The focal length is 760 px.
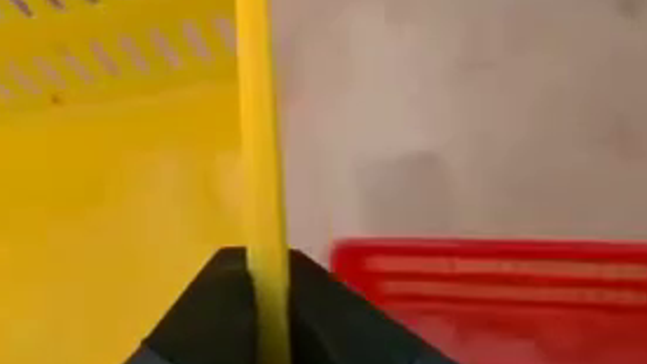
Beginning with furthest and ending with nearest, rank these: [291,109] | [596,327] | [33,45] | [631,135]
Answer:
[291,109]
[631,135]
[596,327]
[33,45]

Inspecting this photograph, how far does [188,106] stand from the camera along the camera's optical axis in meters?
0.164

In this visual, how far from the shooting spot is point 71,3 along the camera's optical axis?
5.70 inches

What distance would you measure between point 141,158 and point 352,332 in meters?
0.097

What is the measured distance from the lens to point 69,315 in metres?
0.158

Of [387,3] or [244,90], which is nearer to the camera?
[244,90]

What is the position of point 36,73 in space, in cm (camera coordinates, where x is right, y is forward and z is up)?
(-6.4, 16.2, 2.4)

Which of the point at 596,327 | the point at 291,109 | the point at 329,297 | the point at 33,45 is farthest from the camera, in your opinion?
the point at 291,109

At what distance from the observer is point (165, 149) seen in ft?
0.534

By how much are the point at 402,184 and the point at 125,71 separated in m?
0.282

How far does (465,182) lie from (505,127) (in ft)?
0.122

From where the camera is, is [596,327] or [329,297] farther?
[596,327]

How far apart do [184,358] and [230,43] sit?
9.7 centimetres

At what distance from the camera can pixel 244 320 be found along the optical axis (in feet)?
0.262

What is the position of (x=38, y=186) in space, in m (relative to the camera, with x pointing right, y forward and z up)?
(-0.066, 0.167, -0.001)

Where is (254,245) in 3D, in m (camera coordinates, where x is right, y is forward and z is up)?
(-0.009, 0.098, -0.008)

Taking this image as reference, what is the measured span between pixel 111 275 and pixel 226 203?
0.096 feet

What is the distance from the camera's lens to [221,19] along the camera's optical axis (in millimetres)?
150

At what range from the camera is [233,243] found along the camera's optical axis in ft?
0.506

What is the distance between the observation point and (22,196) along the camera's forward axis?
0.168m

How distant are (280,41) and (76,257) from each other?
35.0 centimetres

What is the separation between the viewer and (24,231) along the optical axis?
0.165 m

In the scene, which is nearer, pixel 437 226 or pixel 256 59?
pixel 256 59
